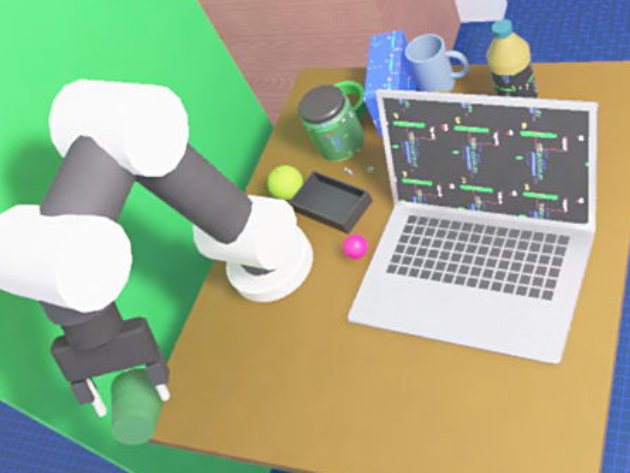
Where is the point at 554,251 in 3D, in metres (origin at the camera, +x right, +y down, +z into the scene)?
(0.351, 0.022, 1.072)

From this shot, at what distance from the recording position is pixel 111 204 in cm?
90.9

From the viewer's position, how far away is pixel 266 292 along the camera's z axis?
120.8 cm

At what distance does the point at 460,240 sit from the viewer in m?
1.145

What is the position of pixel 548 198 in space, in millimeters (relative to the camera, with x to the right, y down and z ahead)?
(343, -55, 1075)

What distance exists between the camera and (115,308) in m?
0.957

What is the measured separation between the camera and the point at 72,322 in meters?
0.915

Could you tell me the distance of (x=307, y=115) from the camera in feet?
4.223

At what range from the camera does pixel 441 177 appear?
3.789ft

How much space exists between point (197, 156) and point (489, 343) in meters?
0.471

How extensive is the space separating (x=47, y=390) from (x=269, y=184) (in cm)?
48.2

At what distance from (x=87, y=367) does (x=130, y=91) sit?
34.8 cm

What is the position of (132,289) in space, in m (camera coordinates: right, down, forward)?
(-0.322, 0.095, 1.396)

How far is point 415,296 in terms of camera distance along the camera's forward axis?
1.119 m

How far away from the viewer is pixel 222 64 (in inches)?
62.55
